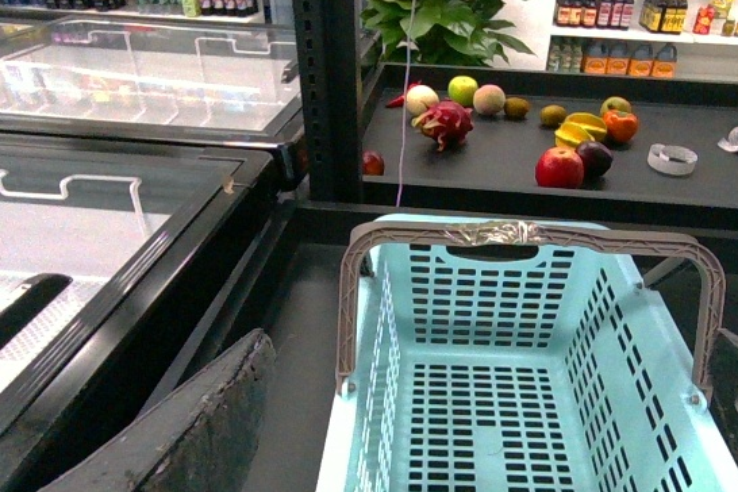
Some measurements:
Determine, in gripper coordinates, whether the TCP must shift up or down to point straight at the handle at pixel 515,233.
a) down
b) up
a) down
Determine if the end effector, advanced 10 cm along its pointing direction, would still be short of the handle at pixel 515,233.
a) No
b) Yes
b) Yes
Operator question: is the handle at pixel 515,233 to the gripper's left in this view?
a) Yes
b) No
b) No
